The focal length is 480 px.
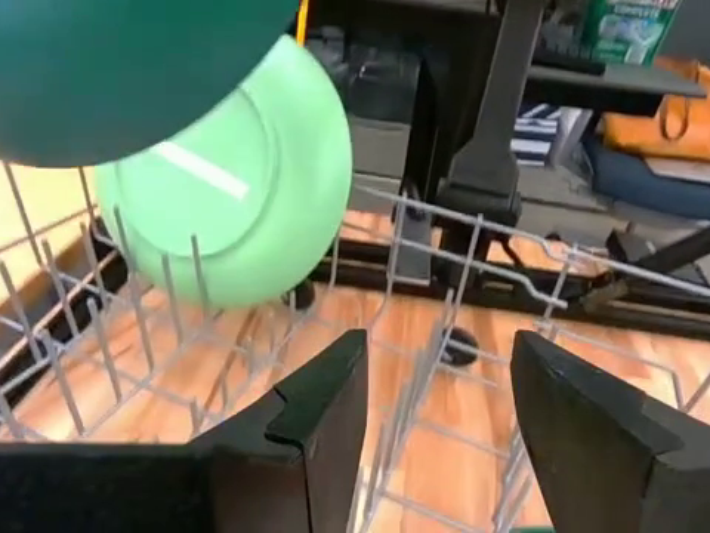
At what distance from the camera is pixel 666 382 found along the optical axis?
46.9 centimetres

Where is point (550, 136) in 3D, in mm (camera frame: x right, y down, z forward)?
(799, -527, 1909)

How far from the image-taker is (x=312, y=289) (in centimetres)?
54.2

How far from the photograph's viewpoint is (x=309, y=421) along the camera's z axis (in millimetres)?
65

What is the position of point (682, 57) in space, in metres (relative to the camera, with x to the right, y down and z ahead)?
(1.023, -0.654, 1.431)

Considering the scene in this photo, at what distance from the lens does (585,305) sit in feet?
1.677

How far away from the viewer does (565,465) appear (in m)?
0.076

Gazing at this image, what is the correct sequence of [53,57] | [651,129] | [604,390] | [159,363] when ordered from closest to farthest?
[604,390]
[53,57]
[159,363]
[651,129]

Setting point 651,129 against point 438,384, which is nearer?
point 438,384

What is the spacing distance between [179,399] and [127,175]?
19.0cm

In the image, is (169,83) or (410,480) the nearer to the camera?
(169,83)

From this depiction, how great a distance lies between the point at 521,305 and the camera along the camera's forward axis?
539 millimetres

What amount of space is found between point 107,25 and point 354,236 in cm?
51.6

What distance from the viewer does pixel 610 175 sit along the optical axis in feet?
4.390

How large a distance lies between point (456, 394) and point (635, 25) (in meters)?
0.735

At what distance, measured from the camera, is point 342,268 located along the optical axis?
566 mm

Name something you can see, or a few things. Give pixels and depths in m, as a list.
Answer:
- light green plate [243,194]: 0.322 m

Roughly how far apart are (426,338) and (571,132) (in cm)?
149.3
